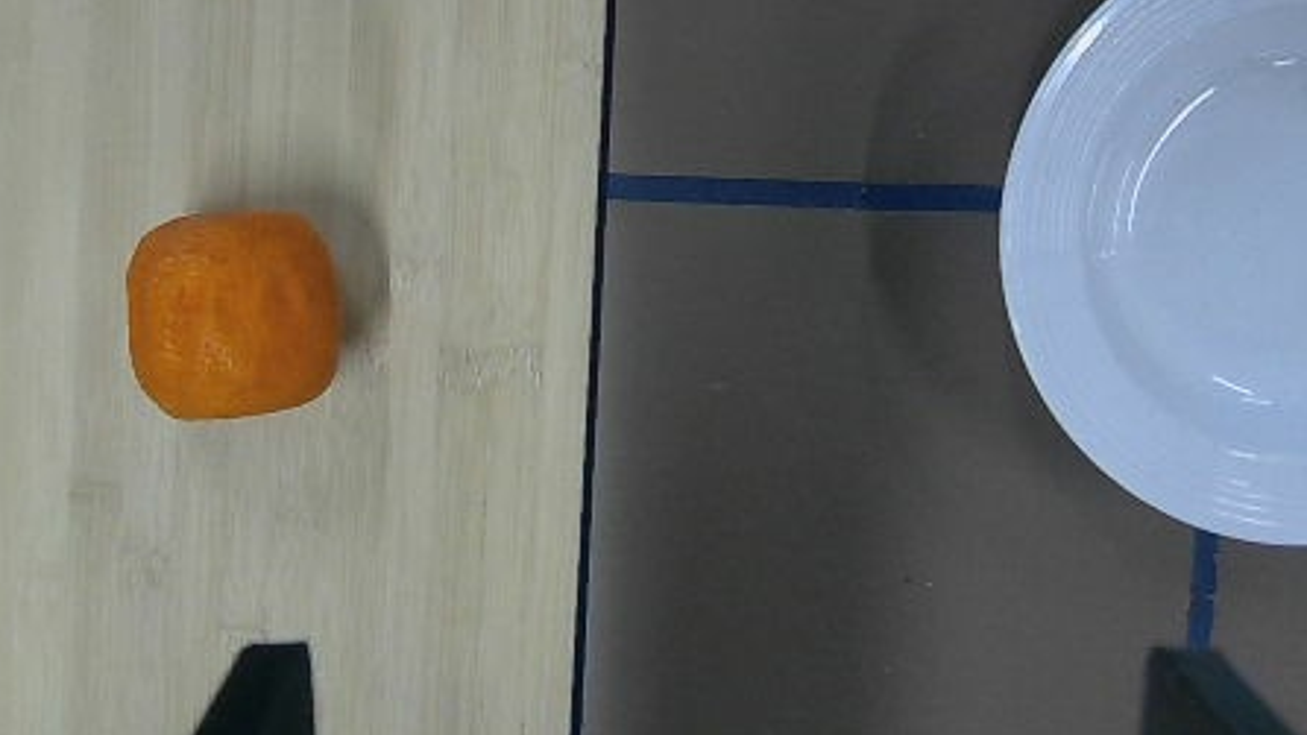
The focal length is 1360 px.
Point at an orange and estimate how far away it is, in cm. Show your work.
Location: (232, 291)
Edges: (131, 320), (342, 309)
Apparent size = sqrt((342 - 131)^2 + (320 - 309)^2) = 211 px
True size: about 7.0 cm
Distance from the camera = focal length * true size / apparent size = 1360 * 7.0 / 211 = 45.1 cm
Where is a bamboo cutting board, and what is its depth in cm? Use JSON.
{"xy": [382, 77], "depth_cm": 50.4}
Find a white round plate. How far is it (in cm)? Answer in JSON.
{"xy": [1261, 188], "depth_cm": 50.7}
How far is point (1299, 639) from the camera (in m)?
0.525
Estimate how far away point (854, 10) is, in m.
0.507
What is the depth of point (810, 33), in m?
0.507
